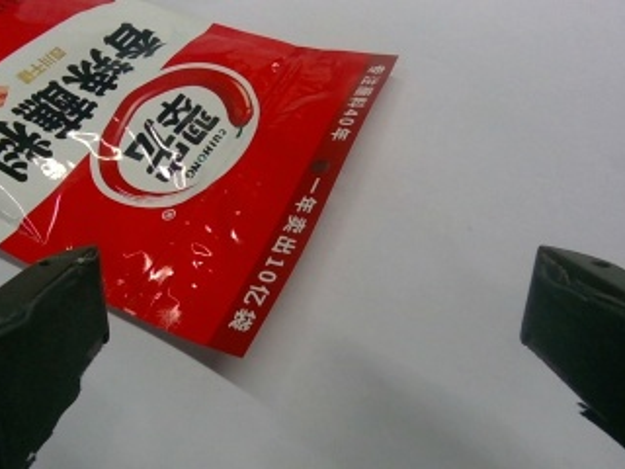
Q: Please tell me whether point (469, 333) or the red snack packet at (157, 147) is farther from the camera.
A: That would be the red snack packet at (157, 147).
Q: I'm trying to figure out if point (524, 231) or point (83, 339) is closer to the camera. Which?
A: Point (83, 339), I think.
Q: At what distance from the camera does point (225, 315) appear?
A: I'd say 13.1 centimeters.
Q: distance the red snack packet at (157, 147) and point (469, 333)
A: Estimated: 13.8 centimeters.
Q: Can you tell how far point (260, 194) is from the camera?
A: The depth is 15.9 centimeters.
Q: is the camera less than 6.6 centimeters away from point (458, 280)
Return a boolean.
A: False
